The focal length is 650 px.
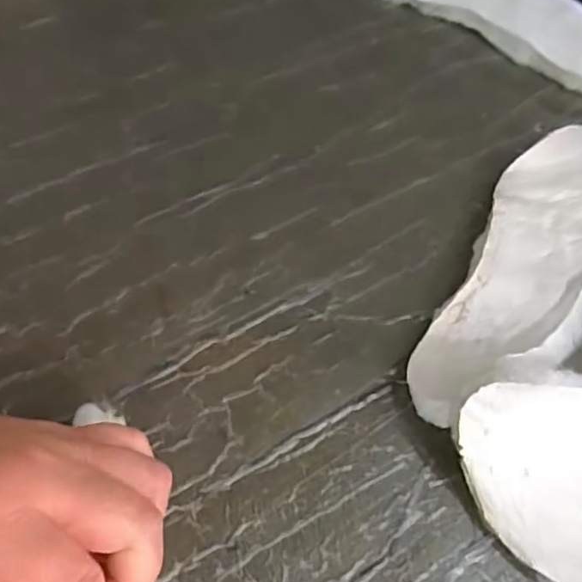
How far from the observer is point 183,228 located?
0.44 meters

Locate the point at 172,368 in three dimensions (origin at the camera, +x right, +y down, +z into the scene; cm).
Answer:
(-7.1, 4.7, 38.3)

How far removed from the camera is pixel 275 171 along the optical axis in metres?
0.47

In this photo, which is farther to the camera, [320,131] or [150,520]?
[320,131]

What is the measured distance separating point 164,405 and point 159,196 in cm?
15.8

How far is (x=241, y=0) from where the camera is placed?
0.57 m

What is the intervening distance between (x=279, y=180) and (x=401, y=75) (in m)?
0.14

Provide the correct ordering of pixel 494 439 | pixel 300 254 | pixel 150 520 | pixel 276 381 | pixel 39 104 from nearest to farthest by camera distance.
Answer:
pixel 150 520 < pixel 494 439 < pixel 276 381 < pixel 300 254 < pixel 39 104

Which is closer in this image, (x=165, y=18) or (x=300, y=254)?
(x=300, y=254)

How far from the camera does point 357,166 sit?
48.4 centimetres

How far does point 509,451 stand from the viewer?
0.34 m

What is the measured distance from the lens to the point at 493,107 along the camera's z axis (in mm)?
528

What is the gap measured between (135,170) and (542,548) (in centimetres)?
35.2

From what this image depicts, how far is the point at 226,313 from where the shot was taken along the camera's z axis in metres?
0.41

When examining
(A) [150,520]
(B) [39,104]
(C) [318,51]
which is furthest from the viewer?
(C) [318,51]

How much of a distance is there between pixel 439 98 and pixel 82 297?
1.029ft

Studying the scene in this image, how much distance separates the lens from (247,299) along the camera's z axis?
1.362 ft

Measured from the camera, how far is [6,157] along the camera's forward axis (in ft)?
1.50

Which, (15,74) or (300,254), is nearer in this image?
(300,254)

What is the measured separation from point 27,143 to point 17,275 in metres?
0.11

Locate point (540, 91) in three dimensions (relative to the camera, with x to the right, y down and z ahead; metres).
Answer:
(0.199, -0.156, 0.545)

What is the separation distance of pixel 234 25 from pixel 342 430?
35.9 centimetres

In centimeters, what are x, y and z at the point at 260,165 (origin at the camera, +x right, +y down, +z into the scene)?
(-2.2, -8.7, 47.4)
